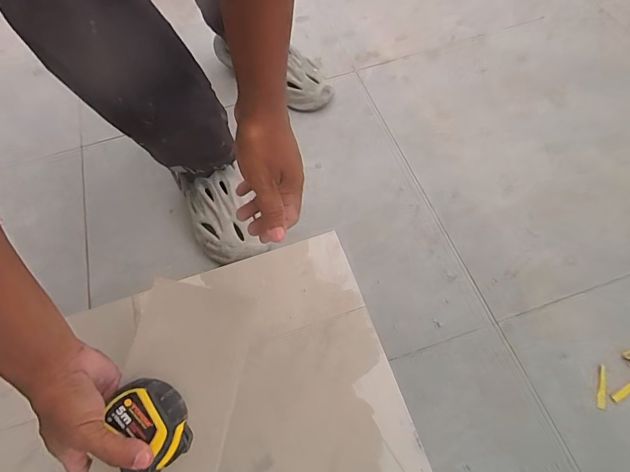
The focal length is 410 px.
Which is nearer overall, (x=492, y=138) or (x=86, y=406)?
(x=86, y=406)

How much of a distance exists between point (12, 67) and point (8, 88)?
0.06 meters

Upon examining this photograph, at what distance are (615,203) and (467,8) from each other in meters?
0.58

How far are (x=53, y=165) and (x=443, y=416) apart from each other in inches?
33.89

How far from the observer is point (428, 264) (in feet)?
2.19

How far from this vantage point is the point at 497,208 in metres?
0.71

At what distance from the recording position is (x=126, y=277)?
69.5cm

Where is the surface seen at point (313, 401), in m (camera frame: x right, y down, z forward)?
(-0.002, 0.200, 0.491)

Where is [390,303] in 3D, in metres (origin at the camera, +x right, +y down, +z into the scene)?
(0.119, 0.107, 0.642)

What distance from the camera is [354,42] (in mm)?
925

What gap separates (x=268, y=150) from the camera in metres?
0.35

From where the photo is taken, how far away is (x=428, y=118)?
0.82 m

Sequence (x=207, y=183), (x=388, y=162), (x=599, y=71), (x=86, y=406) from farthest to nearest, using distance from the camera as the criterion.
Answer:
(x=599, y=71)
(x=388, y=162)
(x=207, y=183)
(x=86, y=406)

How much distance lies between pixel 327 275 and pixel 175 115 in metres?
0.31

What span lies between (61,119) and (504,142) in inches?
35.44

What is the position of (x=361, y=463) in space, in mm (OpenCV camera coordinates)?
(52, 257, 458)

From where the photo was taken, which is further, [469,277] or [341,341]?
[469,277]

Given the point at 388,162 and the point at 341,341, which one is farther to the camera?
the point at 388,162

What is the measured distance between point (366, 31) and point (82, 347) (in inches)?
34.69

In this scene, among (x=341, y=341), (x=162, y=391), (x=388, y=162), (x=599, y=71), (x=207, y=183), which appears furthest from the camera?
(x=599, y=71)

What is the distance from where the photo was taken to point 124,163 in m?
0.80

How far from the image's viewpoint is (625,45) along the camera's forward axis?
0.91 m

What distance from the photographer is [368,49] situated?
0.92m
